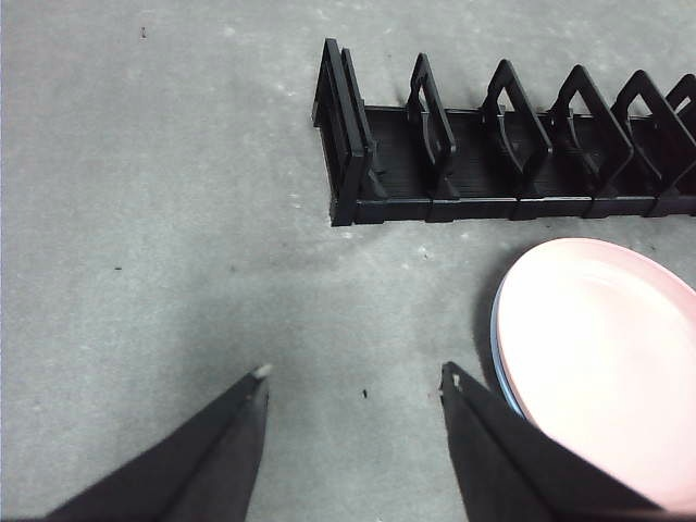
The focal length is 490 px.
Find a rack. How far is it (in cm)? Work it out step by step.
Position in the image: (421, 160)
Edges: (504, 60), (504, 218)
Size in the image = 218 - 60 = 158 px
Physical size: about 13.0 cm
Depth = focal length * physical size / size in the image = 490 * 13.0 / 158 = 40.3 cm
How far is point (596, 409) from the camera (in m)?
0.336
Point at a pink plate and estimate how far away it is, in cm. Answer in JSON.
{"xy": [595, 331], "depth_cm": 37.2}
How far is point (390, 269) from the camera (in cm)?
37.0
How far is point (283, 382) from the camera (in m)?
0.308
